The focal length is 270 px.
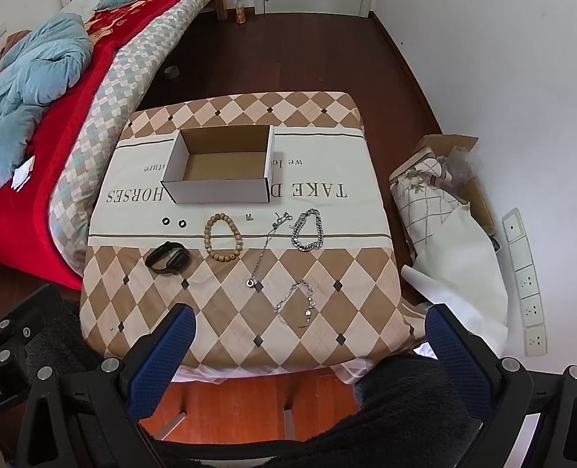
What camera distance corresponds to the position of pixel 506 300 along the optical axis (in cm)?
57.5

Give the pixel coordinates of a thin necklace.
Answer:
[264,250]

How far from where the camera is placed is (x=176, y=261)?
1.341 ft

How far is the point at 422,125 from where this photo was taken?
116.9cm

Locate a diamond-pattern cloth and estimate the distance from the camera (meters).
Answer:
(224, 303), 0.403 meters

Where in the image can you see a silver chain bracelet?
(307,230)

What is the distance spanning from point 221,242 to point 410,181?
609 mm

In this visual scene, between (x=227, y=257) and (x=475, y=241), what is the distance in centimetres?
70.1

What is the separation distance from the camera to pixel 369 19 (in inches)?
66.83

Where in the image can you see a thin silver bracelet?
(297, 303)

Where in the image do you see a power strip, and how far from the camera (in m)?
(528, 281), 0.553 m

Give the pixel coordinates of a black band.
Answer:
[167, 259]

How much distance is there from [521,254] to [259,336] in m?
0.762

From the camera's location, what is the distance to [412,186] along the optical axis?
762 millimetres

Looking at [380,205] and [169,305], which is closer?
[169,305]

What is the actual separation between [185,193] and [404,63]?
5.035ft

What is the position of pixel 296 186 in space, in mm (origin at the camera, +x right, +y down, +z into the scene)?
(13, -85, 482)

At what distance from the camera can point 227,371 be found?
37.3 cm

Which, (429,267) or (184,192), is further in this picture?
(429,267)

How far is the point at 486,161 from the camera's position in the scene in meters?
0.740

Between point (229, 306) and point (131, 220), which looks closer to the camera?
point (229, 306)

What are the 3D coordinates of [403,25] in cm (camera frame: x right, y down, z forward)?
(67.1, -127.9, 119.6)

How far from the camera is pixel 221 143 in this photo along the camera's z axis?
49.2 cm
